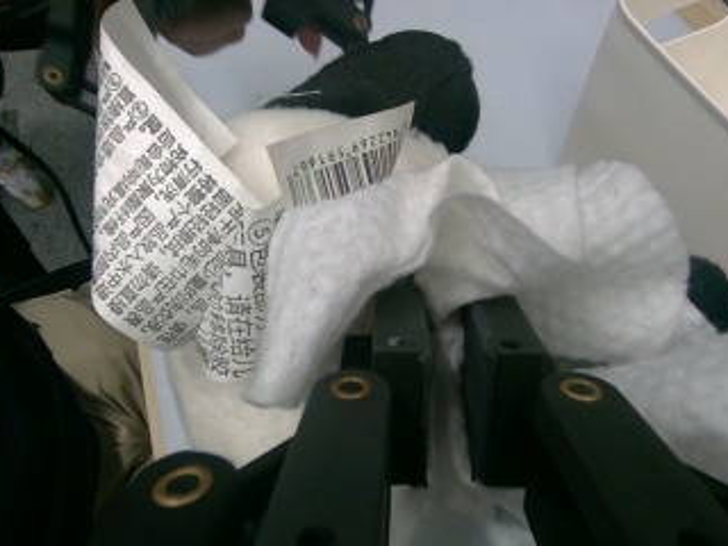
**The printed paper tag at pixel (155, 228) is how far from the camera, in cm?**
11.2

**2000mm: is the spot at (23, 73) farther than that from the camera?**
no

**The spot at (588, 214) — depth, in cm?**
9.2

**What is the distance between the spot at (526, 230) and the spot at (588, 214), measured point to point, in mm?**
15

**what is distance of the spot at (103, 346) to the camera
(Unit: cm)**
41.8

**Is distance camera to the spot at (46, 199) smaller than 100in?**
yes

